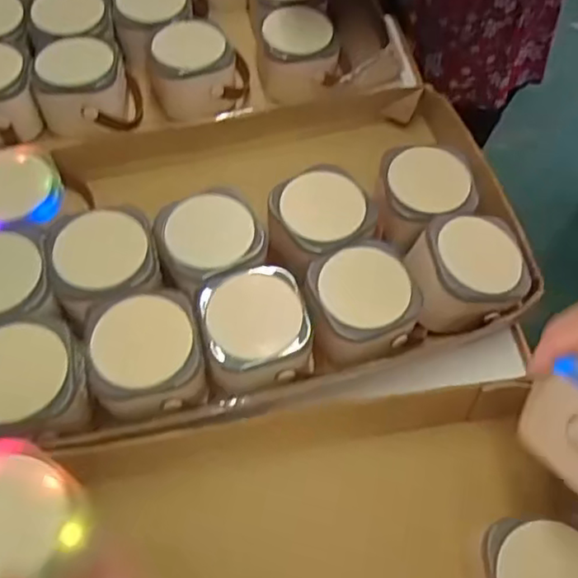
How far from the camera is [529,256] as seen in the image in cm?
56.2

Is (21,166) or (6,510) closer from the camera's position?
(6,510)

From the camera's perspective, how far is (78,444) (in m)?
0.478

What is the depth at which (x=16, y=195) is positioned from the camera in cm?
57.4

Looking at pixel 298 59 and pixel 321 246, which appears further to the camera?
pixel 298 59

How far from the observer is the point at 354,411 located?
1.657 feet

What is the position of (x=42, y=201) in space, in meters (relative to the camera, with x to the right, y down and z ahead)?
(-0.223, -0.080, 0.569)

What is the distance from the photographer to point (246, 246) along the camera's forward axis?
54.1 cm

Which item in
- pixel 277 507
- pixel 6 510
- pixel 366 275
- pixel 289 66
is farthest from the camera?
pixel 289 66

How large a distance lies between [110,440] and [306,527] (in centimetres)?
18.6

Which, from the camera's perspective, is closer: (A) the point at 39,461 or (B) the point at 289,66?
(A) the point at 39,461

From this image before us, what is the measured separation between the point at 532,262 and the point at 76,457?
16.41 inches

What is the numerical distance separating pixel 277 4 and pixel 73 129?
0.276 m

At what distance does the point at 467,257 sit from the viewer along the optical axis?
529 mm

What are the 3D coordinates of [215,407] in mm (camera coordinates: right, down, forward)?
(-58, 94, 505)

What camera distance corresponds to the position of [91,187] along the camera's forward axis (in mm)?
642

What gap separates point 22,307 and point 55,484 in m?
0.192

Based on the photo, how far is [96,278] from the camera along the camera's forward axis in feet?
1.720

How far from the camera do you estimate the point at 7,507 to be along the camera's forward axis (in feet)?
1.210

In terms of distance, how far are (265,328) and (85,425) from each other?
19.8 cm

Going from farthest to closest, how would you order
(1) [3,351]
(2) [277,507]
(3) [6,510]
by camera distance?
(2) [277,507] → (1) [3,351] → (3) [6,510]

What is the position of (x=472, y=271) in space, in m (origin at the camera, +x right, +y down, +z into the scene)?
(0.157, -0.015, 0.527)

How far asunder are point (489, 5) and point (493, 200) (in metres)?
0.306
